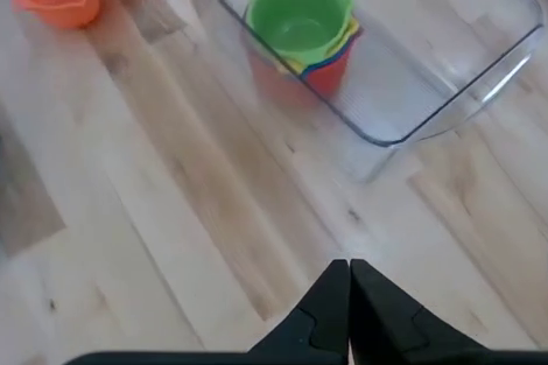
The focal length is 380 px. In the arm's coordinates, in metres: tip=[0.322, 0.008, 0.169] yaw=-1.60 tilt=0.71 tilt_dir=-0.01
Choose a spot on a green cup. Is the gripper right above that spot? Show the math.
Green cup: pixel (301, 25)
Going straight down, the gripper lands at: (331, 320)
Gap right in the image: about -0.023 m
Gap up in the image: about 0.208 m
Image right, in the arm's axes = (cos(yaw), sin(yaw)) = (cos(-1.60), sin(-1.60)) = (-0.029, -1.000)
Image up, in the arm's axes = (-sin(yaw), cos(yaw)) = (1.000, -0.029)
Move = gap right * image right + gap up * image up = -0.023 * (-0.029, -1.000) + 0.208 * (1.000, -0.029) = (0.209, 0.017) m
Target = tip + move = (0.322, 0.008) + (0.209, 0.017) = (0.531, 0.025) m
Distance to move = sqrt(0.209^2 + 0.017^2) = 0.210 m
Lined up (within 0.02 m)? 0.210 >= 0.02, so no
